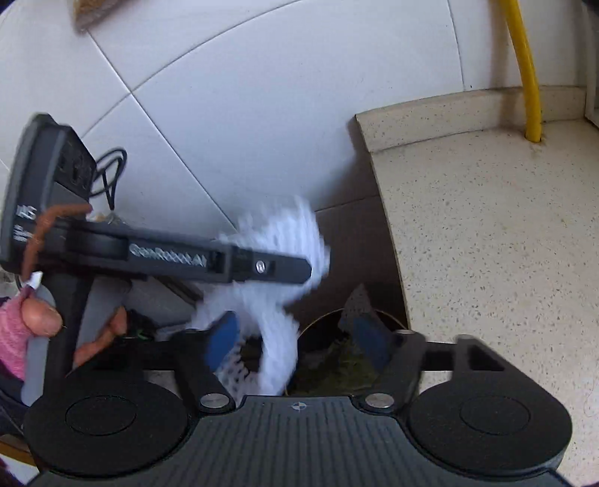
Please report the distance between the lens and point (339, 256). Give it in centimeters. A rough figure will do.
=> About 54 centimeters.
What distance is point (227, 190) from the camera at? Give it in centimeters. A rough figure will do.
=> The camera is 42 centimeters from point (227, 190).
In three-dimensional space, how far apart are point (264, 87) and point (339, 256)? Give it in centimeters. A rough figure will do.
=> Estimated: 34 centimeters.
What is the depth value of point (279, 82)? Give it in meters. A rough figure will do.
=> Point (279, 82) sits about 0.29 meters away.
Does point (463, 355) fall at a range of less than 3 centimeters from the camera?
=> No
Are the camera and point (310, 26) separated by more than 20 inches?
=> No
